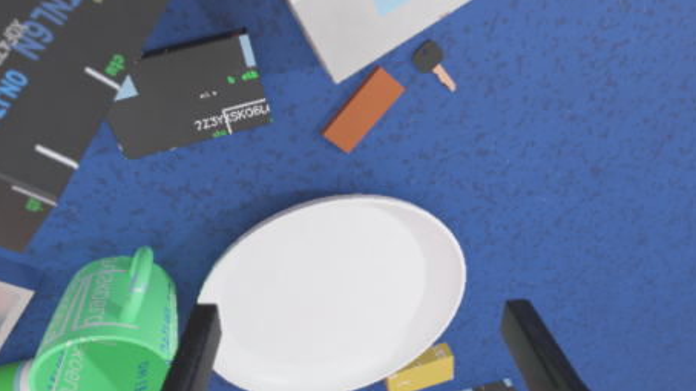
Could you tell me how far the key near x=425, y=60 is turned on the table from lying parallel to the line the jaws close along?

48 deg.

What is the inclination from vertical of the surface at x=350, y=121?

90 deg.

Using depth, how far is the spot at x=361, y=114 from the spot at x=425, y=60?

2.4 inches.

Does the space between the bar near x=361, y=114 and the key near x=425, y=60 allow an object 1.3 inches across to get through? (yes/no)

No.

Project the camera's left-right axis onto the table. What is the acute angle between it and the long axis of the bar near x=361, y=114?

47 deg.

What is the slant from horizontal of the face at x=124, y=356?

86 deg.

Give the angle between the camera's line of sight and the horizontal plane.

53 deg.

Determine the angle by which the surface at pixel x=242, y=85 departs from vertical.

90 deg.

